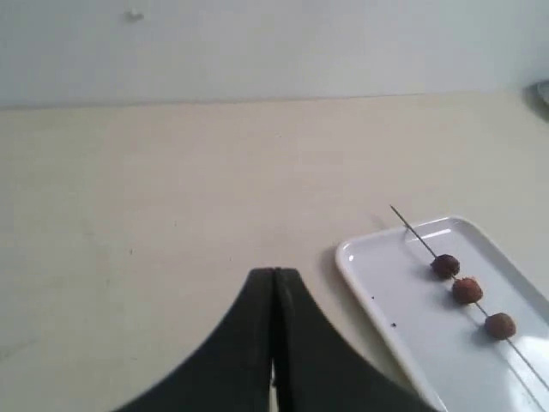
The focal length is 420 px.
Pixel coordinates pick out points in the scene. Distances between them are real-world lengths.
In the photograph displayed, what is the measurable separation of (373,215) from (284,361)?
1.429ft

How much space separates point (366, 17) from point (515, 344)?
1.514 feet

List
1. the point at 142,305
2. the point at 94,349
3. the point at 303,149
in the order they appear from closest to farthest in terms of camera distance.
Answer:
1. the point at 94,349
2. the point at 142,305
3. the point at 303,149

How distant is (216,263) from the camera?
413 millimetres

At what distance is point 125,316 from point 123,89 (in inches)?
12.66

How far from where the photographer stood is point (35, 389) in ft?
0.99

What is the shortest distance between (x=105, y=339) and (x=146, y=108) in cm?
35.6

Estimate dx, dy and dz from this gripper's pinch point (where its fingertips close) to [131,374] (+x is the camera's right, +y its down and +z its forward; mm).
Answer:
(-107, 109, 200)

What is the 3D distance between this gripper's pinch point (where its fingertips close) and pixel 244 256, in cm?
30.9

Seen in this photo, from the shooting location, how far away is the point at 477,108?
0.77 metres

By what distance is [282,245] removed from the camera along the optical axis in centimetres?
44.3

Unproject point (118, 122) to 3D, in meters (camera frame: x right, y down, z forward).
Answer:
(-0.208, -0.087, 0.574)

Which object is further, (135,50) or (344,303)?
(135,50)

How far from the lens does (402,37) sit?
0.67 metres

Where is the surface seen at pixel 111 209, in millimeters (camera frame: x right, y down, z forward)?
(-170, 25, 447)

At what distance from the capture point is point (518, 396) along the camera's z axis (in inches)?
14.01

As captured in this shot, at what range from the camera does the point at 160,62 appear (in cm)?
55.3

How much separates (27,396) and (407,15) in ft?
2.14

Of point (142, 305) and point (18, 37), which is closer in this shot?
point (142, 305)

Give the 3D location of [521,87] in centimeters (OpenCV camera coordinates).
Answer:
(50.7, -20.0, 86.9)

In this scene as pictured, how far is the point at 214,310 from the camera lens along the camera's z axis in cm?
37.3

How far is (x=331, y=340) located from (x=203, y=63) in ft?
1.78

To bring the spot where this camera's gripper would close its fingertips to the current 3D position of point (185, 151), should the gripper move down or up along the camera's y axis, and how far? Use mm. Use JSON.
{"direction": "up", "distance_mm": 77}

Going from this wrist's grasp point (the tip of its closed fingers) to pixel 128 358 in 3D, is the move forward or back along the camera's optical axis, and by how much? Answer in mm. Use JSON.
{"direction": "forward", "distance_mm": 209}

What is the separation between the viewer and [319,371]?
0.227 feet

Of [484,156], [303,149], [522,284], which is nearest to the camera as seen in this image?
[522,284]

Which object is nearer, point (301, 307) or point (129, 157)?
point (301, 307)
